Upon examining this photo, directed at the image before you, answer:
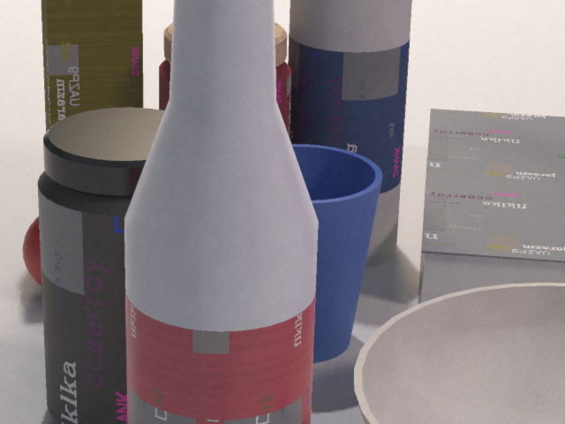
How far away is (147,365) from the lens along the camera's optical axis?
0.45 meters

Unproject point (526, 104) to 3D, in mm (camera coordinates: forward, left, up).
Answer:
(995, -165, 73)

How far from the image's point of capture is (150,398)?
1.490 ft

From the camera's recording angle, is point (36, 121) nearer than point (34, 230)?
No

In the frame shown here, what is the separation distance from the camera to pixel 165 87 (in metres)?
0.70

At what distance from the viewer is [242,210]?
427mm

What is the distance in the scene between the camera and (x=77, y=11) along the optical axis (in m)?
0.69

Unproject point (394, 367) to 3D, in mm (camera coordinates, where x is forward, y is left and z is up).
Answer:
(582, -44, -62)

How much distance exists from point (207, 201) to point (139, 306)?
0.144 feet

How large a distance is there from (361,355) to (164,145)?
16.1cm

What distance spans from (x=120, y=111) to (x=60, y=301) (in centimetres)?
8.1

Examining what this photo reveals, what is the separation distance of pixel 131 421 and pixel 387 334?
14.4 centimetres

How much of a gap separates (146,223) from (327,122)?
292mm

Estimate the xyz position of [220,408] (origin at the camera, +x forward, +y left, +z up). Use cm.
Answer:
(44.6, 1.9, -6.0)

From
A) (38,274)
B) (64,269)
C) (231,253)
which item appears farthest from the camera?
(38,274)

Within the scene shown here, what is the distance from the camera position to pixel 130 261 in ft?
1.46

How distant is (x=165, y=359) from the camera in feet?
1.46

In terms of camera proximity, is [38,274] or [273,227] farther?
[38,274]

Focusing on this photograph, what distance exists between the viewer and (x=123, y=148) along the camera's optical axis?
1.807ft

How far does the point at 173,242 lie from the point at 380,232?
0.33 meters

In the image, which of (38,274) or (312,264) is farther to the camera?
(38,274)

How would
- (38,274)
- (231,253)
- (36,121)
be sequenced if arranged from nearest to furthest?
1. (231,253)
2. (38,274)
3. (36,121)

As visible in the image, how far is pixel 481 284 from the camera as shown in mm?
700
